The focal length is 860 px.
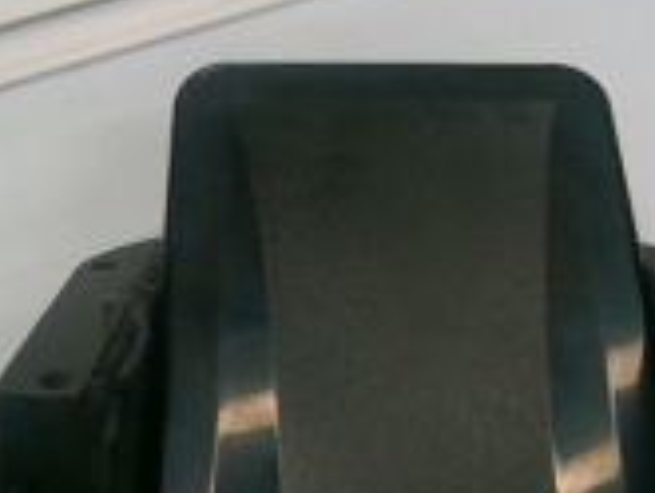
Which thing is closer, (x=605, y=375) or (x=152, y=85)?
(x=605, y=375)

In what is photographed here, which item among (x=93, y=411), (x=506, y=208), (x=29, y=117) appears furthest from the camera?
(x=29, y=117)

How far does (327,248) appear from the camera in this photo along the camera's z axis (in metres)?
0.081

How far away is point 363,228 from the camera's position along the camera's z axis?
0.083 m

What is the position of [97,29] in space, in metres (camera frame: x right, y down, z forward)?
(-0.036, -0.034, 0.136)

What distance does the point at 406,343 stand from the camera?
0.254 feet

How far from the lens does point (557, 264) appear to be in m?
0.082

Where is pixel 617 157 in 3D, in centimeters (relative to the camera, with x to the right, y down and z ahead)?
(2.9, -0.9, 8.9)

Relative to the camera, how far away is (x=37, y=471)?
0.212ft

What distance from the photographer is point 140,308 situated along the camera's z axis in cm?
8.0

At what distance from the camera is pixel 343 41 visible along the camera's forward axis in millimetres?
140

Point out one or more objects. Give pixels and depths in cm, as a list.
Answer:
- black board eraser (391, 276): 8.0 cm

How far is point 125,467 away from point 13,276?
0.176 ft

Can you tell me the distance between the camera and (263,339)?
77 millimetres

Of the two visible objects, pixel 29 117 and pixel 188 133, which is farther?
pixel 29 117

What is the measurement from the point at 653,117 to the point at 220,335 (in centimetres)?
8.8
